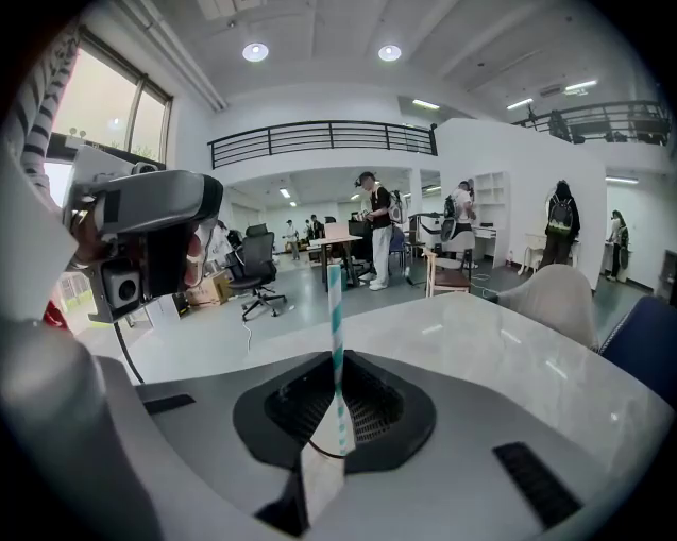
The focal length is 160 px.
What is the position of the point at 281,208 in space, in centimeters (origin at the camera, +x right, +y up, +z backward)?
(-211.3, 227.1, -551.6)

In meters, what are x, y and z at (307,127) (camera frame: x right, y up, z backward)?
(-0.739, 3.406, -3.027)

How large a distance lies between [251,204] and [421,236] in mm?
5553

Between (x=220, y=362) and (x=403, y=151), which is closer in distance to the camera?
(x=220, y=362)

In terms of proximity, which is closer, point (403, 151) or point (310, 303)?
point (310, 303)

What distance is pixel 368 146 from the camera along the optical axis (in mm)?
3377

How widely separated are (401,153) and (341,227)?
3.090 m

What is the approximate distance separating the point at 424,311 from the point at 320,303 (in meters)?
1.797

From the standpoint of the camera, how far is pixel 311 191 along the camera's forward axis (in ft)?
17.307

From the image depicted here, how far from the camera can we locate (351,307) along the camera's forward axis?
74.85 inches

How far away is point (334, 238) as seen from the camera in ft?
7.014

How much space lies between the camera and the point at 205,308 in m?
2.136

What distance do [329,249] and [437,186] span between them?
561.5 cm

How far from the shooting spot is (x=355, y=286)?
247.2cm

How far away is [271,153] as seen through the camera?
3.090m

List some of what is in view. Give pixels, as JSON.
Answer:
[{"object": "teal-and-white striped straw", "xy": [336, 340]}]

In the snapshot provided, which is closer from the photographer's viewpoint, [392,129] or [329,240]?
[329,240]

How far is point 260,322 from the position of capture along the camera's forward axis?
1737 mm
